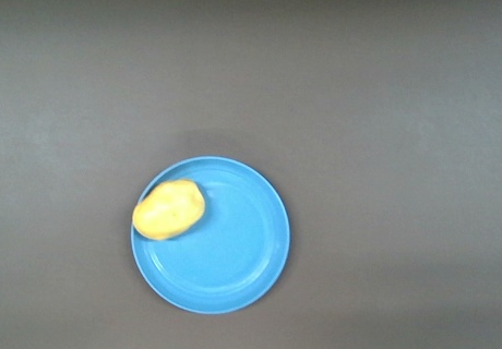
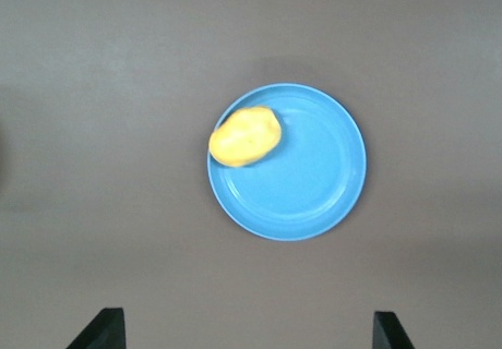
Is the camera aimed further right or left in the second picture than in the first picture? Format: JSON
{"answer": "left"}
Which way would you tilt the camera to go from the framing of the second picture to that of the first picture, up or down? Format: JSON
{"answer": "up"}
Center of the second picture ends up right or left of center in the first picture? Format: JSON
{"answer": "left"}
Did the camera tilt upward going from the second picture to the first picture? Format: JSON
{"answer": "yes"}
